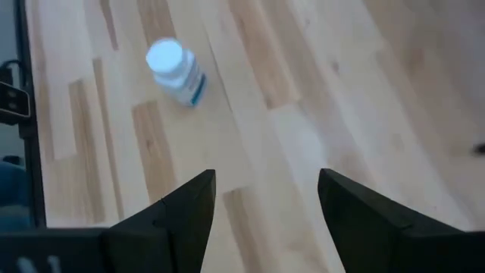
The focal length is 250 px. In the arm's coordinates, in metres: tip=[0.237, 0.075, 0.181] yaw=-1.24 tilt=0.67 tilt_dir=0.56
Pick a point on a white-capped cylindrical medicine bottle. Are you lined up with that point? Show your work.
White-capped cylindrical medicine bottle: at (179, 76)
Where the gripper would land if it went straight down: (284, 201)
Offset right in the picture ~ -0.106 m
Offset up in the picture ~ 0.129 m
Picture right, in the arm's axes = (cos(yaw), sin(yaw)) = (cos(-1.24), sin(-1.24)) = (0.325, -0.946)
Picture up, in the arm's axes = (-sin(yaw), cos(yaw)) = (0.946, 0.325)
Move = offset right * picture right + offset up * picture up = -0.106 * (0.325, -0.946) + 0.129 * (0.946, 0.325) = (0.088, 0.142) m
Target = tip + move = (0.237, 0.075) + (0.088, 0.142) = (0.325, 0.217) m
Length of the move = sqrt(0.088**2 + 0.142**2) = 0.167 m
Lined up (within 0.02 m)? 0.167 >= 0.02, so no
